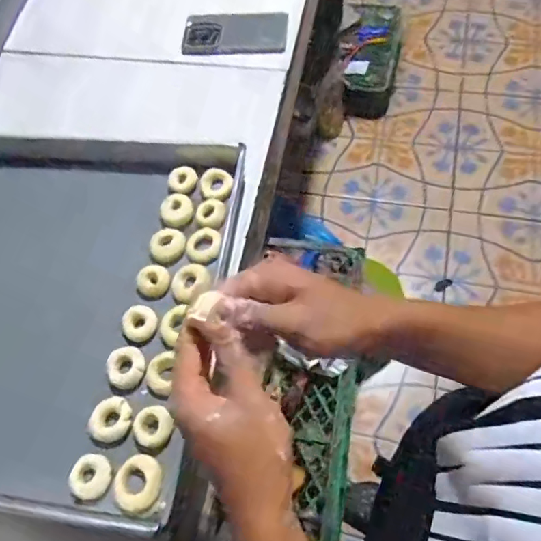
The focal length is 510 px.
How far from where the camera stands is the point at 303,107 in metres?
1.843

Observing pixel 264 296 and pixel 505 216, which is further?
pixel 505 216

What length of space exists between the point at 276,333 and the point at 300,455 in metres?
0.093

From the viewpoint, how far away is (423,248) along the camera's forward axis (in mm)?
1682

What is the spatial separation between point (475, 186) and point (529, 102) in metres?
0.468

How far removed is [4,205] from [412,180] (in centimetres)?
140.2

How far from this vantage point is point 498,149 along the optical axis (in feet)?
5.999

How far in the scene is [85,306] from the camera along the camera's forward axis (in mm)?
769

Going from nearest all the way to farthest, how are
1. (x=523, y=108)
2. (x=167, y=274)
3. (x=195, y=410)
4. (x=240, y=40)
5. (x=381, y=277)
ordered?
(x=195, y=410), (x=167, y=274), (x=240, y=40), (x=381, y=277), (x=523, y=108)

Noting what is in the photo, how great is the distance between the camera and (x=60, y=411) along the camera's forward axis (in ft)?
2.440

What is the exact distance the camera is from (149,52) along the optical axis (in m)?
1.677

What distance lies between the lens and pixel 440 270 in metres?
1.640

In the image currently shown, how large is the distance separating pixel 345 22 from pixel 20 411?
1.805m

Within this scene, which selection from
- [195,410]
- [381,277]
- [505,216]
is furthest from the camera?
[505,216]

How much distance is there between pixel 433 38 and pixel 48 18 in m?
1.468

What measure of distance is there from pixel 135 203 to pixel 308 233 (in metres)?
0.966

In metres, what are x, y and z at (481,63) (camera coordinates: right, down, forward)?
(0.845, -0.826, 2.047)

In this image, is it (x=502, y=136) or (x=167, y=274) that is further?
(x=502, y=136)

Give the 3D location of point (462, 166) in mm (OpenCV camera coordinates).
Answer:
(679, -369, 1813)

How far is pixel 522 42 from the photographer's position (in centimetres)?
206.0

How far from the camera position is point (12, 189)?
734mm

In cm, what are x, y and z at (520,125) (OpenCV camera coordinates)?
(92.1, -53.5, 188.9)

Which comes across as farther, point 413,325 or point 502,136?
point 502,136
